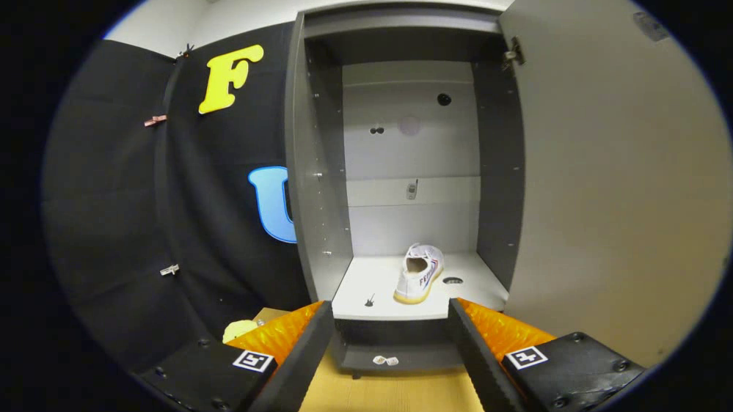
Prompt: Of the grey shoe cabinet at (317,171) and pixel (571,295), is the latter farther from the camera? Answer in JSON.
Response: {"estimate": false}

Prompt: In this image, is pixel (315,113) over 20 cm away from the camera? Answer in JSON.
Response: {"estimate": true}

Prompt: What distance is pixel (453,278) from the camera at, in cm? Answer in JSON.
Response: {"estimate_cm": 47.0}

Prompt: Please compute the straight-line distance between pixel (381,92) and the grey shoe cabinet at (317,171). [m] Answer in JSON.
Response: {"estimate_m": 0.310}

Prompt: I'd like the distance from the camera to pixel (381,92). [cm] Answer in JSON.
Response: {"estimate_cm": 53.7}

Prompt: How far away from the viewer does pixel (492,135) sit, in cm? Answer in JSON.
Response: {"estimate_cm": 42.9}

